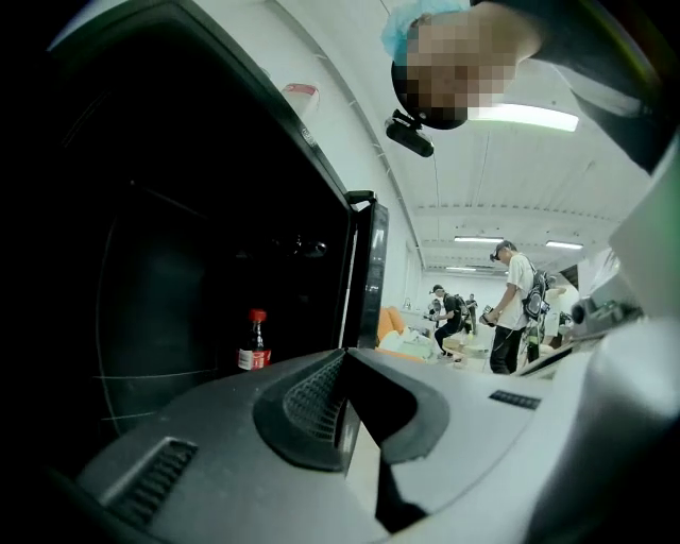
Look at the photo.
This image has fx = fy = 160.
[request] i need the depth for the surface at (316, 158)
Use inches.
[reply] About 6.4 inches.
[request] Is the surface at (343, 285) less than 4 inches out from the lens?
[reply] No.
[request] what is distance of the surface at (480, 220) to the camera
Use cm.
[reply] About 262.5 centimeters.
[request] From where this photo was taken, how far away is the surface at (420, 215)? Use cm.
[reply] About 298.0 centimeters.
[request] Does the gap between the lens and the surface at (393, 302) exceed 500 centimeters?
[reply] No.
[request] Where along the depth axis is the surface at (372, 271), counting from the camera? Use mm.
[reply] About 243 millimeters.
